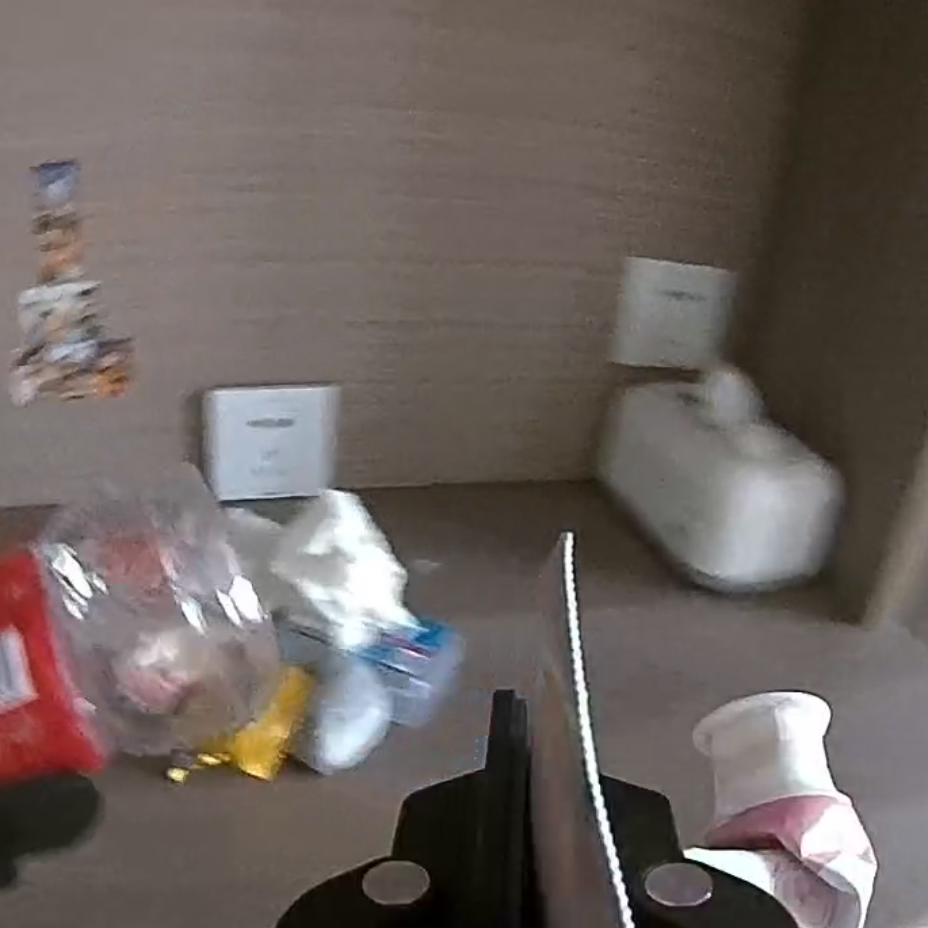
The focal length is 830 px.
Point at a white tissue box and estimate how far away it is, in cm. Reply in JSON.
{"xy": [730, 501], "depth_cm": 52.0}
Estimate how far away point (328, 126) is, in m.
0.472
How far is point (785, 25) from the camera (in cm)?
53.2
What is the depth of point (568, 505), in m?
0.630
